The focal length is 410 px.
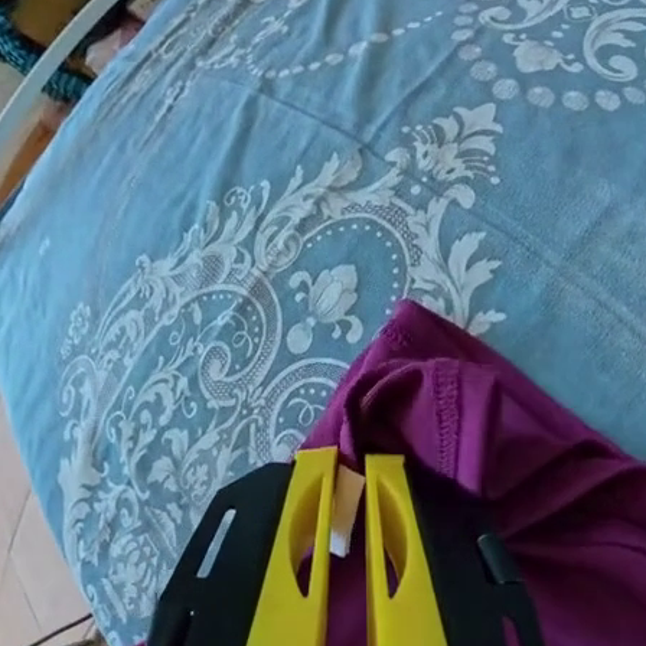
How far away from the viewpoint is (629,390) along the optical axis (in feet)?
0.780

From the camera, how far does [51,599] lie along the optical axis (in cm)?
160.5

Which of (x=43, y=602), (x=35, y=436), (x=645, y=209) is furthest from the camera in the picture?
(x=43, y=602)

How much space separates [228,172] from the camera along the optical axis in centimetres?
48.6

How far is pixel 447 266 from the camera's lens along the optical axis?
0.328 metres

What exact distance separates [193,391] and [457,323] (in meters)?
0.263

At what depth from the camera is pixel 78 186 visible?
68.3cm

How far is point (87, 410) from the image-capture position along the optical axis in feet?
1.585

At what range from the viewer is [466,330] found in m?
0.304

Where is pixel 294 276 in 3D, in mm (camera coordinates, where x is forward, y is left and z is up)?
(392, 26, 45)

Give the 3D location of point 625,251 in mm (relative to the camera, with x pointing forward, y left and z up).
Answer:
(270, -227, 74)

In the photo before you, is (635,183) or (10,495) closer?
(635,183)

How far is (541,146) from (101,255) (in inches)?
21.91

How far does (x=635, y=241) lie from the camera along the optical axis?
0.269m

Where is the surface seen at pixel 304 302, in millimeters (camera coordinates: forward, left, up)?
(378, 17, 19)

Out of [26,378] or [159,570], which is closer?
[159,570]

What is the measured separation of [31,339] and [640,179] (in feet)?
2.732

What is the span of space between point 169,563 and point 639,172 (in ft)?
1.897

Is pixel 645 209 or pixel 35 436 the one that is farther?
pixel 35 436

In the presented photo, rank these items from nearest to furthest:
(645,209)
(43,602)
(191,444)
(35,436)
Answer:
(645,209) → (191,444) → (35,436) → (43,602)

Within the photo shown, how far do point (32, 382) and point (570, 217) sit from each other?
0.740 meters

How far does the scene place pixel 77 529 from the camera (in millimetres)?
432

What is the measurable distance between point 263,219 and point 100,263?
286 mm
